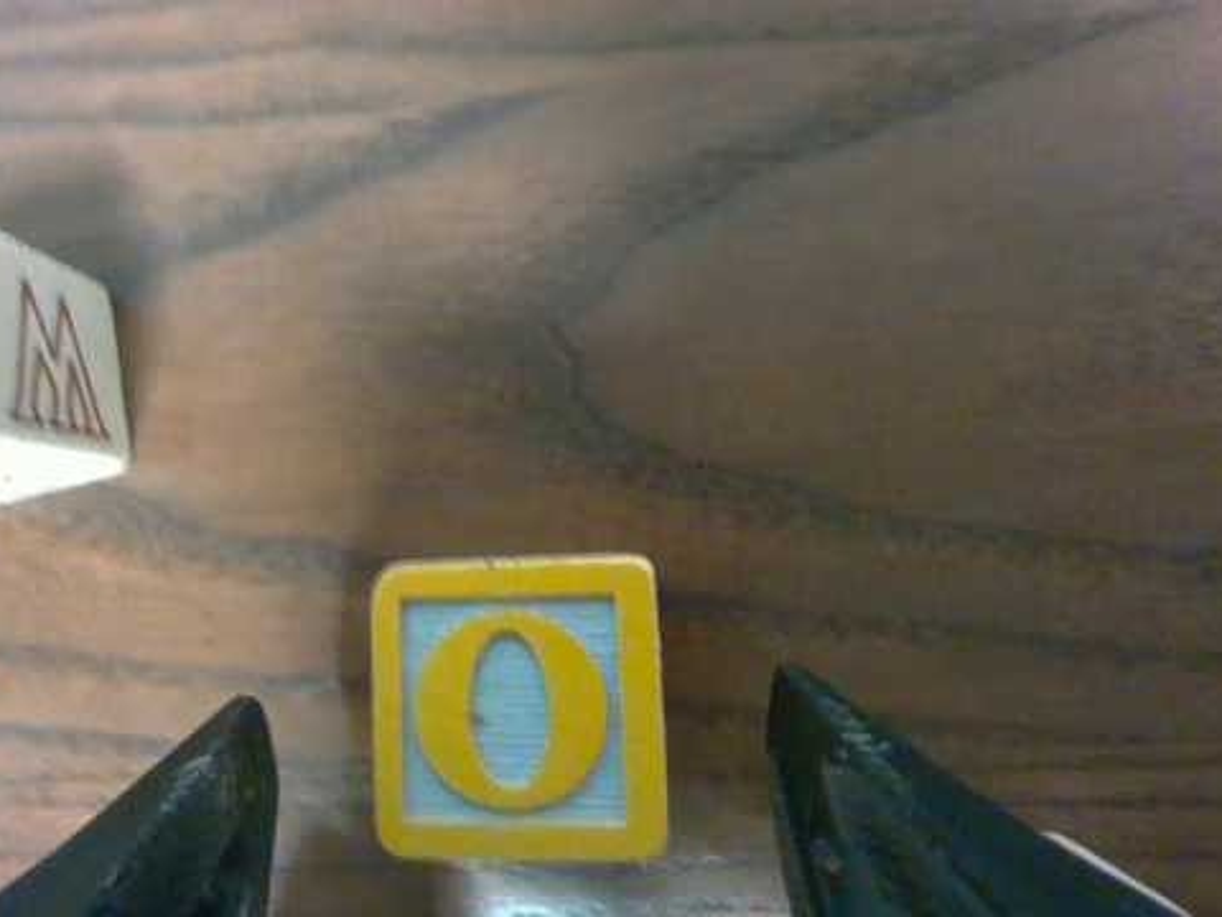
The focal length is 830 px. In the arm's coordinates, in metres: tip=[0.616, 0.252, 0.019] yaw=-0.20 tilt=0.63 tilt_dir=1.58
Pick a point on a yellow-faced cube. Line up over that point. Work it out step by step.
Yellow-faced cube: at (518, 653)
Spot straight below the gripper: (493, 757)
Gap right in the picture ≈ 0.005 m
Gap up in the picture ≈ 0.012 m
Picture right, in the arm's axes = (cos(yaw), sin(yaw)) = (cos(-0.20), sin(-0.20)) = (0.980, -0.199)
Picture up, in the arm's axes = (-sin(yaw), cos(yaw)) = (0.199, 0.980)
Move = gap right · picture right + gap up · picture up = 0.005 · (0.980, -0.199) + 0.012 · (0.199, 0.980) = (0.007, 0.011) m
Goal = tip + move = (0.616, 0.252) + (0.007, 0.011) = (0.623, 0.263) m
Length of the move = √(0.007² + 0.011²) = 0.013 m
Lined up to begin with (within 0.02 m)? 0.013 < 0.02, so yes
